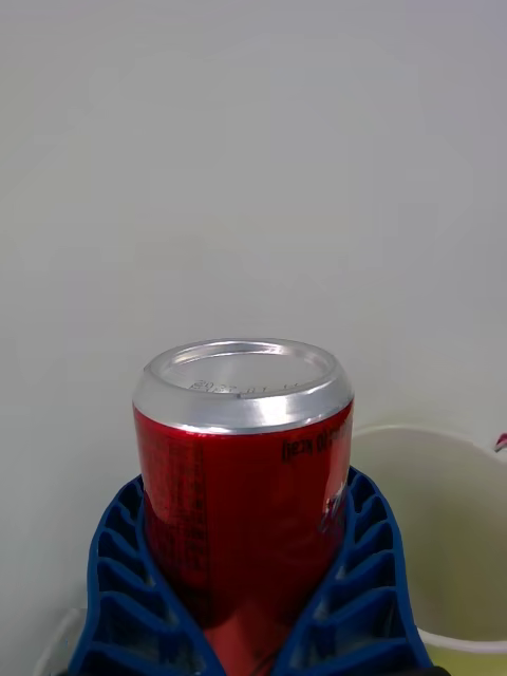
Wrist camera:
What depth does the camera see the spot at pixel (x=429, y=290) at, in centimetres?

About 39 centimetres

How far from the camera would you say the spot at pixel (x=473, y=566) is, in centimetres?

About 41 centimetres

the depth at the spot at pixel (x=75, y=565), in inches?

About 11 inches

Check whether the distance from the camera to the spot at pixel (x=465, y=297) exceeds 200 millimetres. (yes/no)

Yes

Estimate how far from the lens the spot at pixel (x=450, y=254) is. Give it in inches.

About 15 inches

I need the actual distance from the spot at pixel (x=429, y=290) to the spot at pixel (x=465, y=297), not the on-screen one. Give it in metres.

About 0.05 metres

